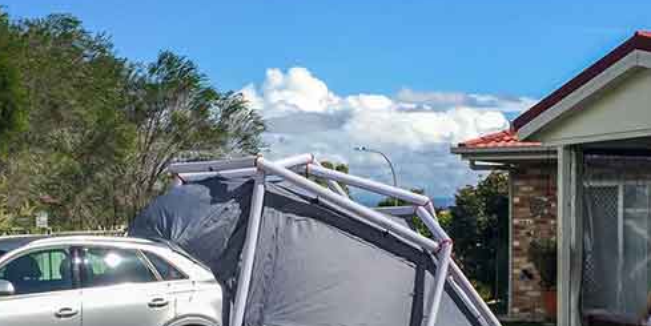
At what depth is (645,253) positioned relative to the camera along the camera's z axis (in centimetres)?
1338

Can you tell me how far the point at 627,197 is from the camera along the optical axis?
41.8ft

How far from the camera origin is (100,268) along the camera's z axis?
10383 millimetres

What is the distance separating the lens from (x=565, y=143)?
32.3 feet

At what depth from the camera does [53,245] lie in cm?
1019

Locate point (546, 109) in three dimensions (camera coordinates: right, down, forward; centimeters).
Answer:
(183, -44, 977)

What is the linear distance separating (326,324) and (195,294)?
138cm

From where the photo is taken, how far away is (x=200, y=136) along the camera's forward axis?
41522 mm

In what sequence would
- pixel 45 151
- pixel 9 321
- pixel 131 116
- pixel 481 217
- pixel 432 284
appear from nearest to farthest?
pixel 9 321, pixel 432 284, pixel 481 217, pixel 45 151, pixel 131 116

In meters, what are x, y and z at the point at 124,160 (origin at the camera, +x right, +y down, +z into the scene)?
(-6.58, -0.08, 38.49)

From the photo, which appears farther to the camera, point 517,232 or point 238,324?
point 517,232

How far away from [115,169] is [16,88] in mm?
15804

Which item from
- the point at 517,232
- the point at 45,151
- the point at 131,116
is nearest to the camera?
the point at 517,232

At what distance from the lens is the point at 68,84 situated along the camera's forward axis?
35834 mm

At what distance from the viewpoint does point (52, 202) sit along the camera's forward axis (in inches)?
1307

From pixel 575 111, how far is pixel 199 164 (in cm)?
418

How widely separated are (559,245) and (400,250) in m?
2.30

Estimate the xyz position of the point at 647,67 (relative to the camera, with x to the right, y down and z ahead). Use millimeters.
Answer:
(2316, -686, 8514)

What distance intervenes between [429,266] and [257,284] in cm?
185

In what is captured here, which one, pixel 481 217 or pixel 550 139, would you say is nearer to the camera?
pixel 550 139

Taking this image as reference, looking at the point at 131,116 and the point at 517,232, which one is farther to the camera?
the point at 131,116

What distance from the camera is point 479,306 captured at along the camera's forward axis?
12.2 m

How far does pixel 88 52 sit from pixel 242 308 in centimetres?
2979
